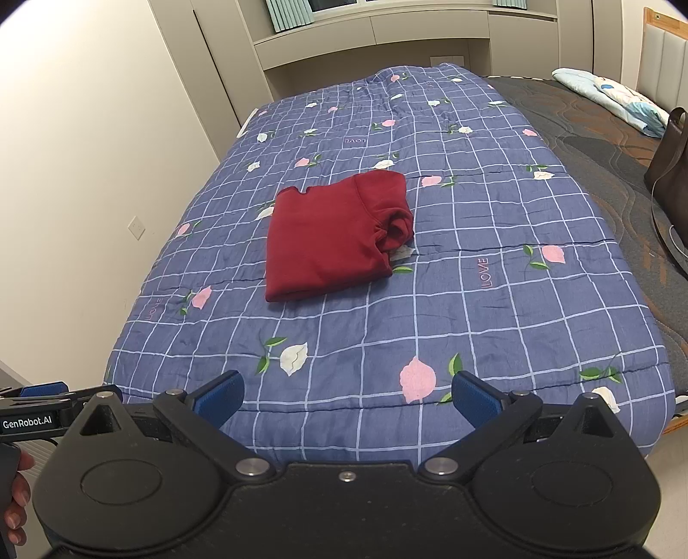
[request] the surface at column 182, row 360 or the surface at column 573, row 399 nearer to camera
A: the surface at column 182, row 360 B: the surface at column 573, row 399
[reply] B
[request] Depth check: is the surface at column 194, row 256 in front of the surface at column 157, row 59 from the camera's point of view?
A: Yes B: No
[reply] A
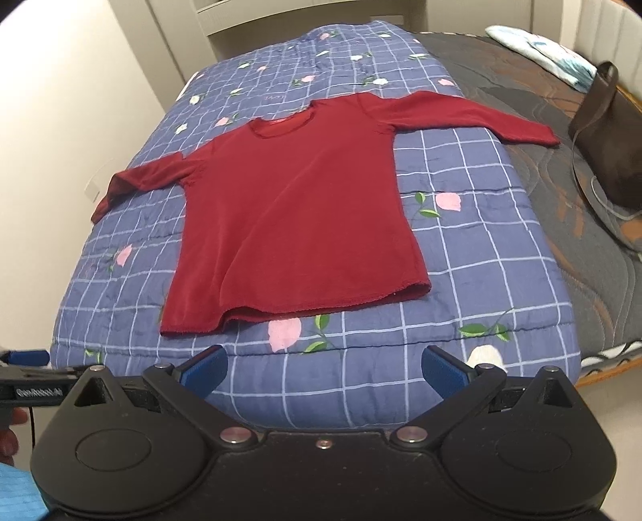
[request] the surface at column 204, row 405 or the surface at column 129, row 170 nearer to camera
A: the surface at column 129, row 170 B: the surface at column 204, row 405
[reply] B
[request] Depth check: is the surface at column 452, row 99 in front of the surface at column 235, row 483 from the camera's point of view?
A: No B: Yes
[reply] A
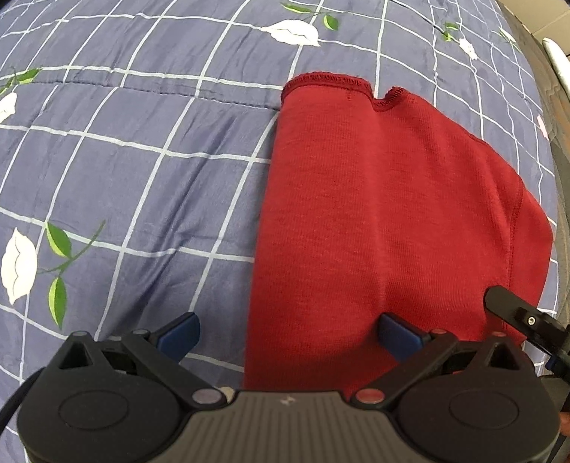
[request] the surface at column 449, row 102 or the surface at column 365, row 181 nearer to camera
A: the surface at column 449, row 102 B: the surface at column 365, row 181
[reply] B
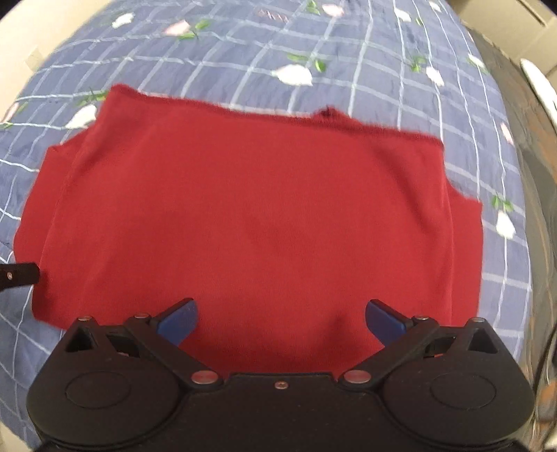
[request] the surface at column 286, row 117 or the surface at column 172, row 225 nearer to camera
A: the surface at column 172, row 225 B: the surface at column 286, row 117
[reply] A
